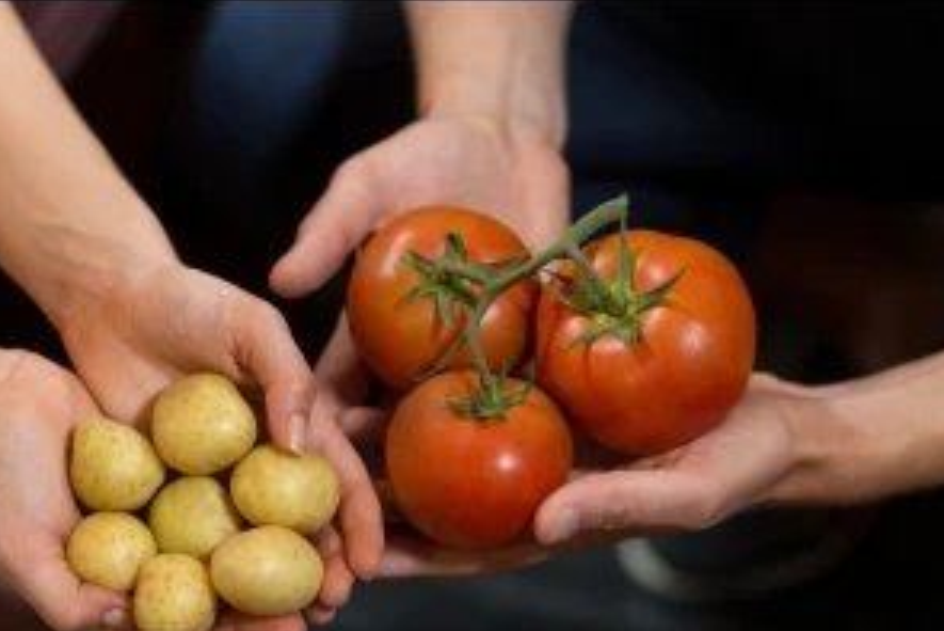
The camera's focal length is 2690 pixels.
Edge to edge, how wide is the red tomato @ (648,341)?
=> approximately 8.8 cm
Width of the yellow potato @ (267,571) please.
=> approximately 3.4 cm
